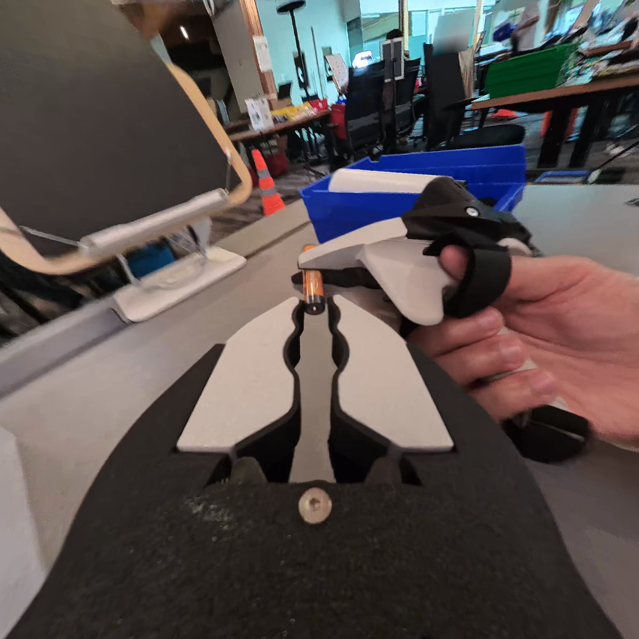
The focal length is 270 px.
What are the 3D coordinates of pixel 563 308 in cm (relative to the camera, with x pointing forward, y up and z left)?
(13.5, 0.6, -12.3)

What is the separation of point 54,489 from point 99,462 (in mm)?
36

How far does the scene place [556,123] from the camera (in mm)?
1226

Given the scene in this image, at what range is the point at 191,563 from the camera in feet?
0.138

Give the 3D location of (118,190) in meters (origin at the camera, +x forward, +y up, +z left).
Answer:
(0.361, 0.174, 0.271)

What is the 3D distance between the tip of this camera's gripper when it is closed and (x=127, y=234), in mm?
341

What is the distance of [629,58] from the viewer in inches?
38.90

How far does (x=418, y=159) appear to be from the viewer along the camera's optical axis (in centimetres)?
49.8

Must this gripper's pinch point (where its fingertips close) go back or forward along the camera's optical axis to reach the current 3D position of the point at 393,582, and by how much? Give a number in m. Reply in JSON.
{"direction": "back", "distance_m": 0.103}

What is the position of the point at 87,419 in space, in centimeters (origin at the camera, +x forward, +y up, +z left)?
(29.0, -10.8, 25.2)

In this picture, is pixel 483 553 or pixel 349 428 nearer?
pixel 483 553

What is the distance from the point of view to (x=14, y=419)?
31.3 centimetres

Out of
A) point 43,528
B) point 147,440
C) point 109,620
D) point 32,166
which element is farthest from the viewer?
point 32,166

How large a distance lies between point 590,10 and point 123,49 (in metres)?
2.903

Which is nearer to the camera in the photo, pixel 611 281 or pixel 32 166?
pixel 611 281

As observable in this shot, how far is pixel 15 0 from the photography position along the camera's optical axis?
36.4cm

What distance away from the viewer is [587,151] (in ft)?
6.346

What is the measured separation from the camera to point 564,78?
120.8 cm

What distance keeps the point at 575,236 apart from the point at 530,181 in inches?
51.93

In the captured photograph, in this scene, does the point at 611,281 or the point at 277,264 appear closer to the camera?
the point at 611,281

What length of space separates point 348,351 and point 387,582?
0.058m

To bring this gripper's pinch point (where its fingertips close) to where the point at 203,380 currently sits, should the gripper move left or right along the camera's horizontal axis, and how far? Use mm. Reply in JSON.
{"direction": "left", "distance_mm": 33}

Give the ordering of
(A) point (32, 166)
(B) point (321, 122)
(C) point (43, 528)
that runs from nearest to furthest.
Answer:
1. (C) point (43, 528)
2. (A) point (32, 166)
3. (B) point (321, 122)

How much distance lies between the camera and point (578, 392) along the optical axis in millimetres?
135

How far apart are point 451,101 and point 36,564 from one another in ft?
8.080

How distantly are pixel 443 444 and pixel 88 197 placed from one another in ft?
1.539

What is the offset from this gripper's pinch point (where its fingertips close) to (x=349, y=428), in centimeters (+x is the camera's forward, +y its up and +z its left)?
(-7.5, -3.7, -0.9)
